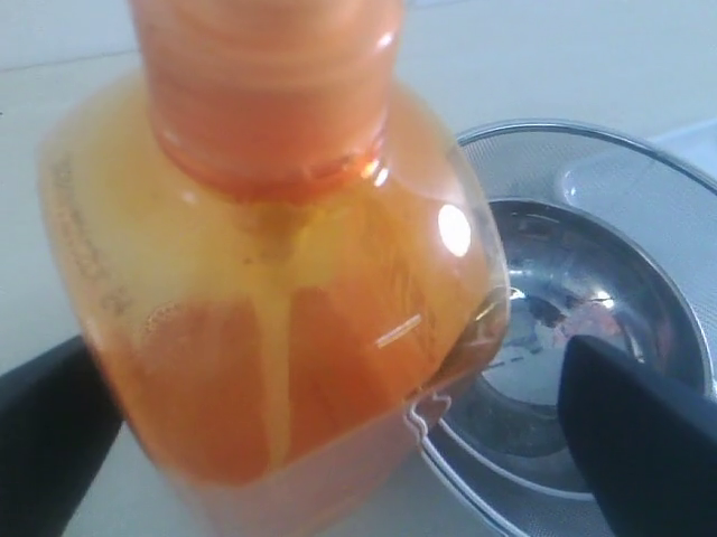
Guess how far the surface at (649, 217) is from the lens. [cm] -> 30.7 cm
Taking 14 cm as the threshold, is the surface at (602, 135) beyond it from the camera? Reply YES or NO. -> YES
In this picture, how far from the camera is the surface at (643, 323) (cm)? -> 26.7 cm
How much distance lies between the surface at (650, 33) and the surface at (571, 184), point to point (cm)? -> 28.5 cm
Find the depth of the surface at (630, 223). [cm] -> 30.7 cm
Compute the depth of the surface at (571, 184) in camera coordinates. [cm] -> 30.9 cm
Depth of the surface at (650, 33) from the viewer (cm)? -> 50.0 cm
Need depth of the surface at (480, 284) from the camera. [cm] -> 27.9 cm
